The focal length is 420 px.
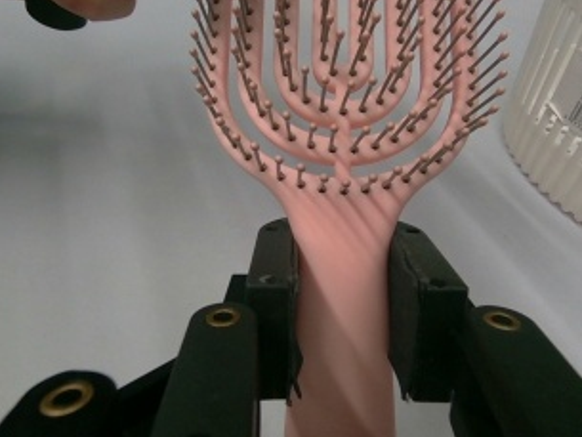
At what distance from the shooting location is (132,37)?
1.111ft

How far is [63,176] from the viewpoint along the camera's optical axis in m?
0.240

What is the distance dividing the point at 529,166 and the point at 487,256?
0.195 ft

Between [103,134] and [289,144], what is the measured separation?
21.6 centimetres

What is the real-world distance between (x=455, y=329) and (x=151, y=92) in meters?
0.272

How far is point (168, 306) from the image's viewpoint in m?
0.185

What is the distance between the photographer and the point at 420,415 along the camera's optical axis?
0.489 feet

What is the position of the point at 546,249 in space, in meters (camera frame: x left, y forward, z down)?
(-0.121, 0.193, 0.014)

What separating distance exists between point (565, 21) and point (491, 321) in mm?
165

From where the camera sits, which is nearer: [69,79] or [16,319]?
[16,319]

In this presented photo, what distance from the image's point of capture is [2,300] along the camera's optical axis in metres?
0.190

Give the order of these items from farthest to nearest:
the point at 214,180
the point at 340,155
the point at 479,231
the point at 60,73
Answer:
the point at 60,73 → the point at 214,180 → the point at 479,231 → the point at 340,155

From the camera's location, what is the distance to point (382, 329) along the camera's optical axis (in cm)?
8.4

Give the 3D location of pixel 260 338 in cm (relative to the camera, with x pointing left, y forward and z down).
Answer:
(0.5, 7.3, 2.1)

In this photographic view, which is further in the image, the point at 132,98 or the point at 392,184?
the point at 132,98

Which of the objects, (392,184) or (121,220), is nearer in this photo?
(392,184)

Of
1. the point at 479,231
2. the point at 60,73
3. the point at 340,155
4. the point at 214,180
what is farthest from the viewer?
the point at 60,73

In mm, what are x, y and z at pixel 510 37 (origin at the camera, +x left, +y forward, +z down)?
(-166, 310, -137)

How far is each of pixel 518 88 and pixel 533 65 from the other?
0.017 metres

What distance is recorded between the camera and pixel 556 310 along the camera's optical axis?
17.4cm

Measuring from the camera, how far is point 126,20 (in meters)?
0.358

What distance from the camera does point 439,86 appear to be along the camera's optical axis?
82 millimetres
